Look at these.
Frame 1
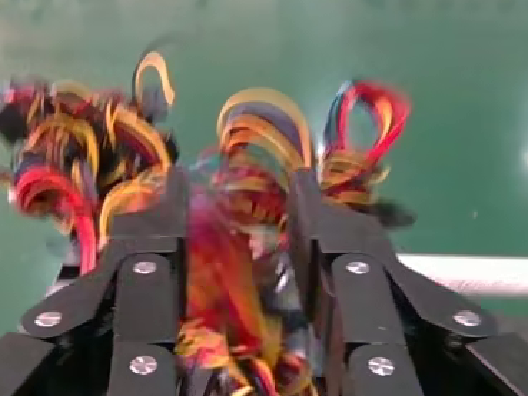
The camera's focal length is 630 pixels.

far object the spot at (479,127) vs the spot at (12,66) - The spot at (12,66).
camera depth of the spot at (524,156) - 7.2ft.
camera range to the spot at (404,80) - 8.7ft.
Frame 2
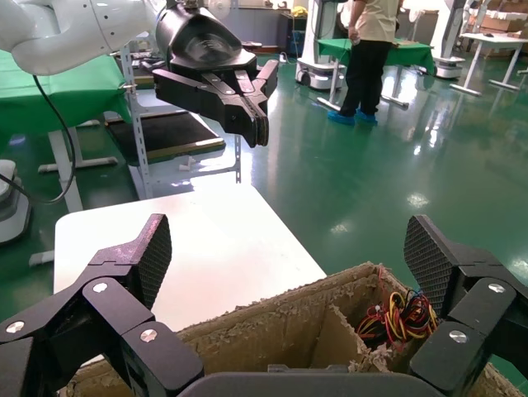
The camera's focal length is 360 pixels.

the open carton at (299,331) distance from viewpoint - 1.5ft.
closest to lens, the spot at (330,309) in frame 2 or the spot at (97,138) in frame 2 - The spot at (330,309) in frame 2.
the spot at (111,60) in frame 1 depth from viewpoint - 9.6ft.
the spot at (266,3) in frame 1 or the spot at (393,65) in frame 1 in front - The spot at (393,65) in frame 1.
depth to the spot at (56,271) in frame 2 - 2.7ft.
